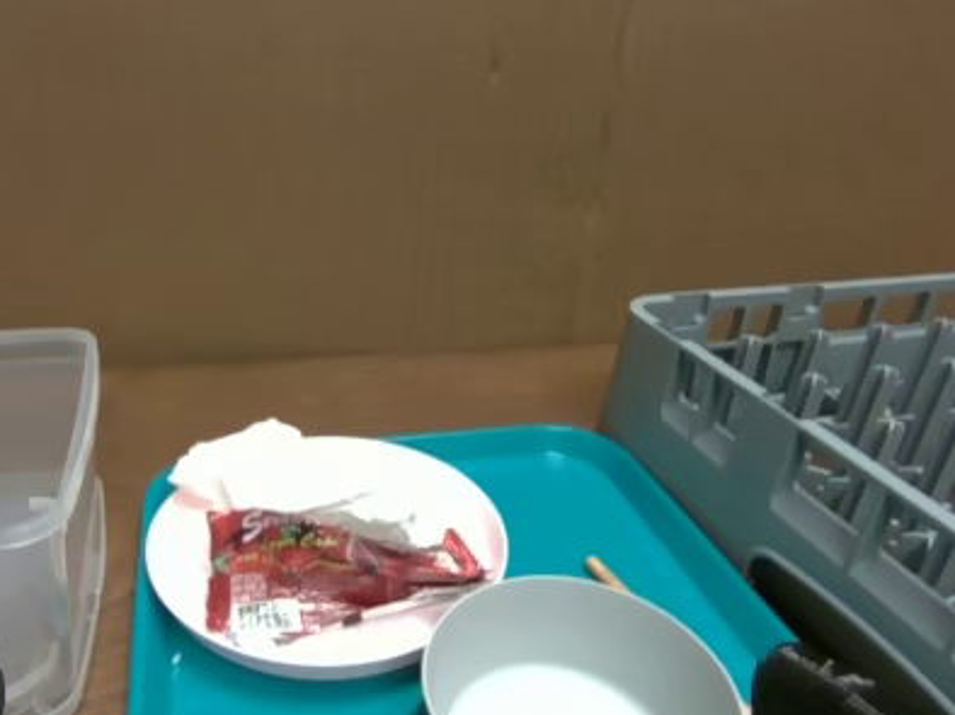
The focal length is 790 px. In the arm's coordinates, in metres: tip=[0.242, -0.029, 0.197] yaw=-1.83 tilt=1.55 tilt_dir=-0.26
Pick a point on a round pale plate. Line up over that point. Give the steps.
Round pale plate: at (359, 650)
Spot straight below the gripper: below the picture
Error right in the picture ≈ 0.003 m
Error up in the picture ≈ 0.200 m
Picture right, in the arm's axes = (cos(yaw), sin(yaw)) = (cos(-1.83), sin(-1.83)) = (-0.256, -0.967)
Picture up, in the arm's axes = (-sin(yaw), cos(yaw)) = (0.967, -0.256)
Move = error right × picture right + error up × picture up = 0.003 × (-0.256, -0.967) + 0.200 × (0.967, -0.256) = (0.193, -0.054) m
New position = tip + move = (0.242, -0.029) + (0.193, -0.054) = (0.435, -0.083) m
Length of the move = √(0.193² + (-0.054)²) = 0.200 m
Lined up before moving (within 0.02 m)? 0.200 ≥ 0.02, so no
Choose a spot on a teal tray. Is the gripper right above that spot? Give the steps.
Teal tray: at (580, 500)
Spot straight below the gripper: below the picture
Error right in the picture ≈ 0.135 m
Error up in the picture ≈ 0.331 m
Picture right, in the arm's axes = (cos(yaw), sin(yaw)) = (cos(-1.83), sin(-1.83)) = (-0.256, -0.967)
Picture up, in the arm's axes = (-sin(yaw), cos(yaw)) = (0.967, -0.256)
Move = error right × picture right + error up × picture up = 0.135 × (-0.256, -0.967) + 0.331 × (0.967, -0.256) = (0.286, -0.215) m
New position = tip + move = (0.242, -0.029) + (0.286, -0.215) = (0.528, -0.244) m
Length of the move = √(0.286² + (-0.215)²) = 0.358 m
Lined up (within 0.02 m)? 0.358 ≥ 0.02, so no
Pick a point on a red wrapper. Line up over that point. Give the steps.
Red wrapper: at (299, 573)
Spot straight below the gripper: below the picture
Error right in the picture ≈ -0.028 m
Error up in the picture ≈ 0.221 m
Picture right, in the arm's axes = (cos(yaw), sin(yaw)) = (cos(-1.83), sin(-1.83)) = (-0.256, -0.967)
Picture up, in the arm's axes = (-sin(yaw), cos(yaw)) = (0.967, -0.256)
Move = error right × picture right + error up × picture up = -0.028 × (-0.256, -0.967) + 0.221 × (0.967, -0.256) = (0.221, -0.030) m
New position = tip + move = (0.242, -0.029) + (0.221, -0.030) = (0.463, -0.059) m
Length of the move = √(0.221² + (-0.030)²) = 0.223 m
Lined up before moving (within 0.02 m)? 0.223 ≥ 0.02, so no
